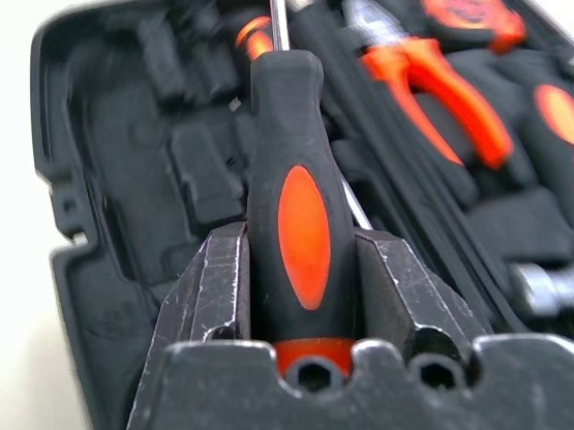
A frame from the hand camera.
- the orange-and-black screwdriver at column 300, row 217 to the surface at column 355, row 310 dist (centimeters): 2.1
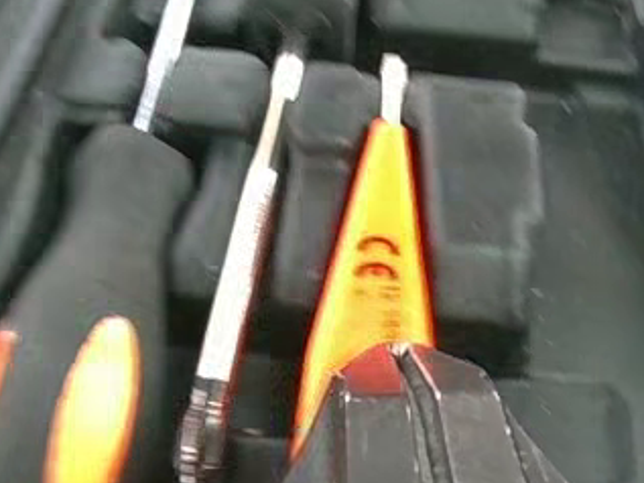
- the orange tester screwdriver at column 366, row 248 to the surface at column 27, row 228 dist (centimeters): 5.0
